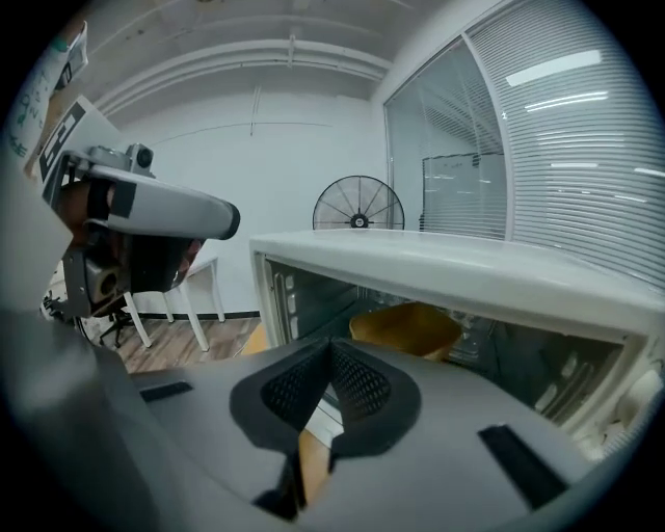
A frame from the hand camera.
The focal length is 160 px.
Operator: From the camera, how far is the spot at (301, 165)? Answer in metres. Digits only.
Robot: 1.46
Operator: From the camera, how far is the spot at (267, 145)? Answer in metres. Digits only.
Robot: 1.33
Operator: From the camera, how far is the spot at (239, 196)? Answer in metres. Digits only.
Robot: 1.38
Operator: From the camera, how far is the spot at (358, 213)? Answer in metres. Digits only.
Robot: 1.31
Operator: From the camera, how far is the spot at (257, 178)? Answer in metres. Digits only.
Robot: 1.39
